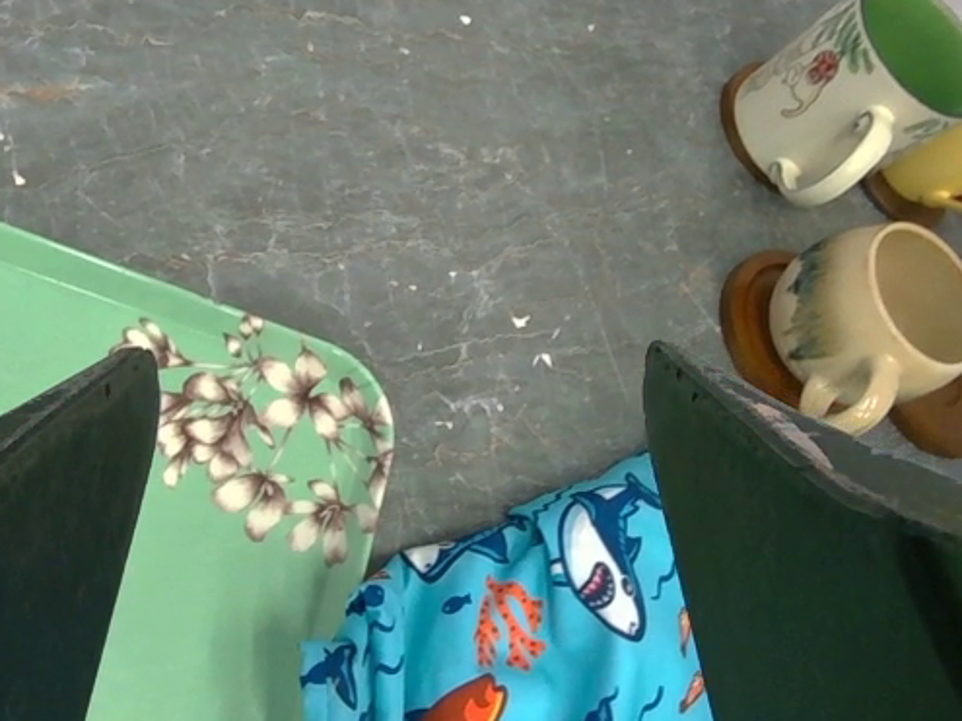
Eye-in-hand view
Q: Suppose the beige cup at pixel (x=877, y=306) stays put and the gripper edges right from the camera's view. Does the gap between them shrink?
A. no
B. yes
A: B
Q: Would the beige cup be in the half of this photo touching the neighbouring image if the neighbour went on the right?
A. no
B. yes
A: B
